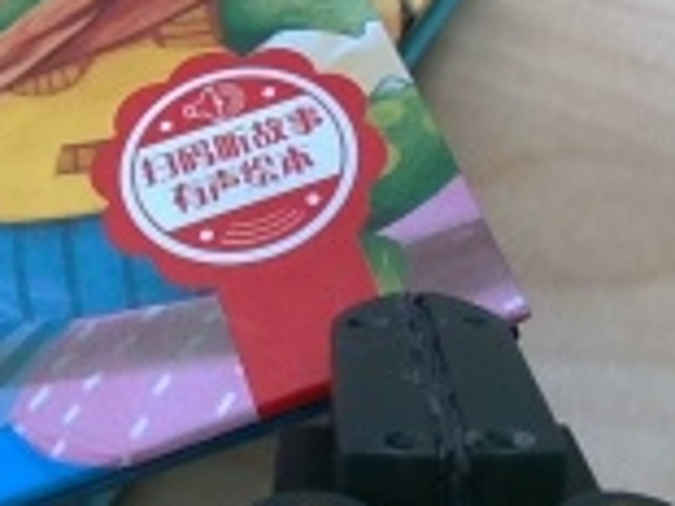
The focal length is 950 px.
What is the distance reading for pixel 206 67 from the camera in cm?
12.1

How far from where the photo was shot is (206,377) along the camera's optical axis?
94mm

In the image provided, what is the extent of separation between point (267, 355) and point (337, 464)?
0.95 inches

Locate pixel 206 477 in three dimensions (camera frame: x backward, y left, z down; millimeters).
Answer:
(-132, 18, 32)

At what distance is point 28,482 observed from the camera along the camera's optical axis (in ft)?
0.30

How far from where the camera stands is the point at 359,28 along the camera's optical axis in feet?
0.41

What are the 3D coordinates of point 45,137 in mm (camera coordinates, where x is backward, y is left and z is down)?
(-114, 35, -14)

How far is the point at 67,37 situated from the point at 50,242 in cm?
3.7

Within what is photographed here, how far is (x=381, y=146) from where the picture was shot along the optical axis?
11.2 cm

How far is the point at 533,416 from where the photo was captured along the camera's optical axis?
7.7 cm

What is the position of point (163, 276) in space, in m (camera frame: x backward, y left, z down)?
(-0.100, 0.018, 0.003)

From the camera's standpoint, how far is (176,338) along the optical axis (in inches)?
3.79

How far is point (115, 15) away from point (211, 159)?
0.102 ft

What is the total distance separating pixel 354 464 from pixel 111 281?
39 mm

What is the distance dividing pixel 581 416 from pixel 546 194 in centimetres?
3.8

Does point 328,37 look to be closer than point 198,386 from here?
No

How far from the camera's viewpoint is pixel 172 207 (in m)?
0.11

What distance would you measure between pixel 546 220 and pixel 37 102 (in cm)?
7.7

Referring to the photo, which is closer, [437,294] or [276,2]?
[437,294]

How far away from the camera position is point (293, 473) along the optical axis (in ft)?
0.27

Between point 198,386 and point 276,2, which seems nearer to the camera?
point 198,386
